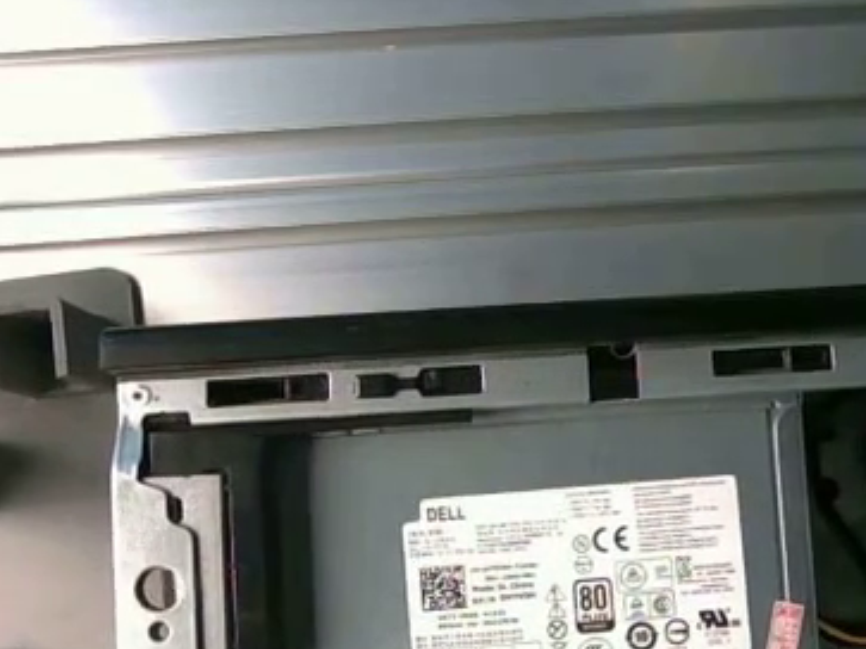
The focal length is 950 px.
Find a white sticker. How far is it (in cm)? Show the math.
Position in the image: (604, 578)
Endpoints: (409, 595), (742, 567)
Size in the image = √((742 - 409)² + (595 - 567)²) = 334 px
Actual size ≈ 7.6 cm
Distance from the camera = focal length × actual size / size in the image = 950 × 7.6 / 334 = 21.6 cm
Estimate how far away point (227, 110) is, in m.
0.378
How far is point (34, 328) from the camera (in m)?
0.344
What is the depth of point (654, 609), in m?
0.215
